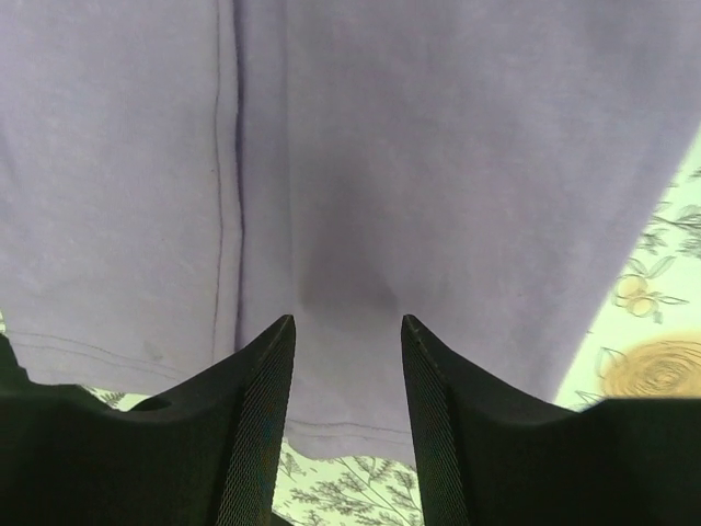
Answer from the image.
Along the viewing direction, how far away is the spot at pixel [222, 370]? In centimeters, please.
Roughly 9.4 cm.

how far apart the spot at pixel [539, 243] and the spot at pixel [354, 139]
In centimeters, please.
My estimate is 7.0 cm.

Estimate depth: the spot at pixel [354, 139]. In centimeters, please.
13.6 cm, roughly.

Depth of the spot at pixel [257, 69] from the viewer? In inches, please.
Depth: 5.1 in.

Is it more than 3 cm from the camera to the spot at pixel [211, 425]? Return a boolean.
true

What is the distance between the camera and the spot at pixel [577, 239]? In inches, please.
It's 5.5 in away.

